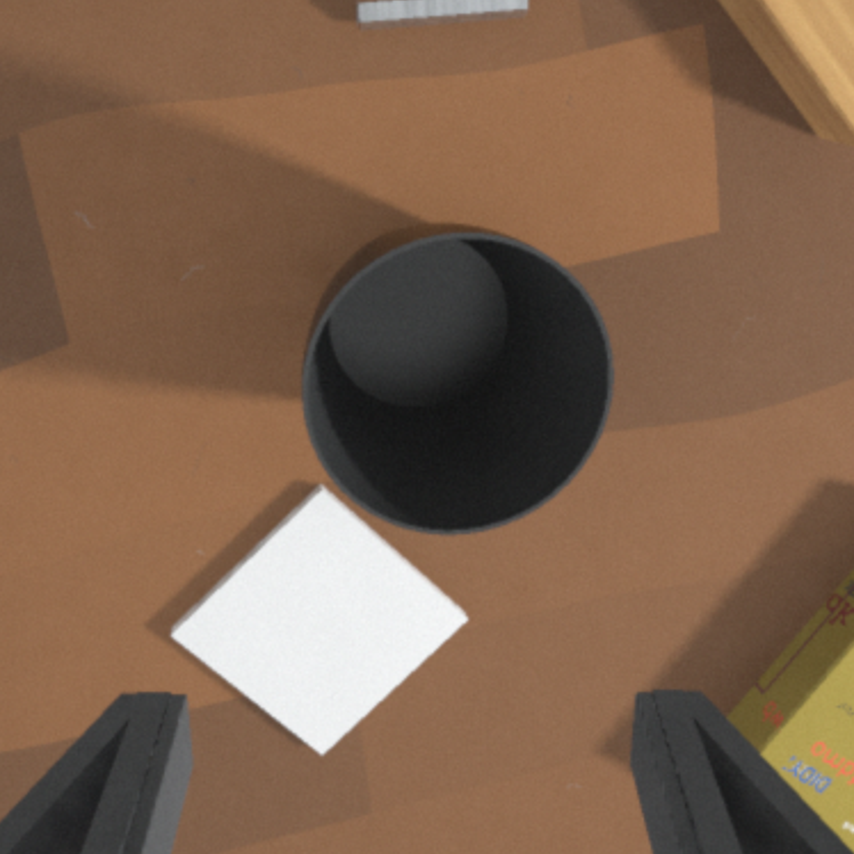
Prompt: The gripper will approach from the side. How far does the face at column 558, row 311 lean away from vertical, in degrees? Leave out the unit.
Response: 9

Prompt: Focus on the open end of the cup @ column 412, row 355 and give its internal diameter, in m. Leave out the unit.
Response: 0.063

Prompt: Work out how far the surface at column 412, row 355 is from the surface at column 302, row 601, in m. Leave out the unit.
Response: 0.072

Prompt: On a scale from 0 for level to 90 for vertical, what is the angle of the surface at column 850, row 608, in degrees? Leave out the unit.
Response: 90

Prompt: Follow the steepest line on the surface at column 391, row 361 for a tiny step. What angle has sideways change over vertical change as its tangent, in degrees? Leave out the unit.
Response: 90

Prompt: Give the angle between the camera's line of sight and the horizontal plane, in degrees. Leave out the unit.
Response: 68

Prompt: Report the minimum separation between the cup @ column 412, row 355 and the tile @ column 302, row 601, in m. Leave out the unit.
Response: 0.025

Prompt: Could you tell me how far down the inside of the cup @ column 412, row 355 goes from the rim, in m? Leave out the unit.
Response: 0.056

